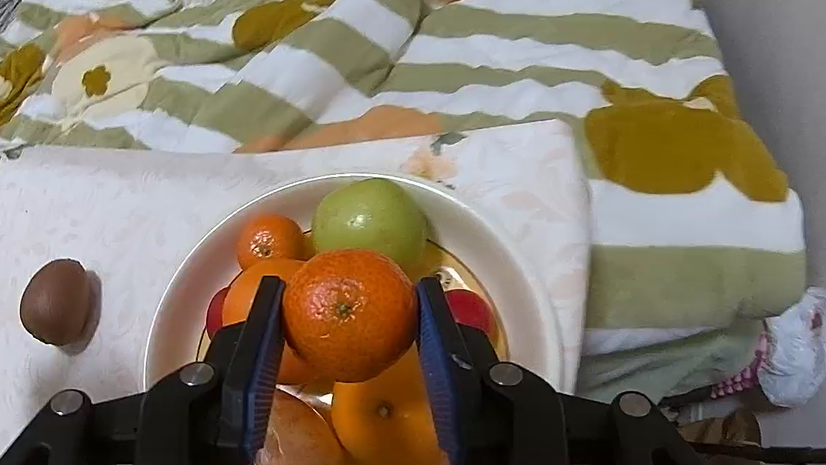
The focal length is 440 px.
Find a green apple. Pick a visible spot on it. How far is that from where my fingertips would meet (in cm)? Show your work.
Where the fingertips would meet: pixel (351, 302), depth ≈ 12.9 cm
Green apple: pixel (367, 213), depth ≈ 19.4 cm
Forward = object depth − fingertip depth = 19.4 − 12.9 = 6.5 cm
Right of the fingertips ≈ 0.8 cm
Down from the fingertips ≈ -2.2 cm
Distance = √(forward² + right² + down²) = √(6.5² + 0.8² + (-2.2)²) = 6.9 cm
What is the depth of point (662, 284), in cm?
29.7
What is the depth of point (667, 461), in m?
0.047
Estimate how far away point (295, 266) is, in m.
0.189
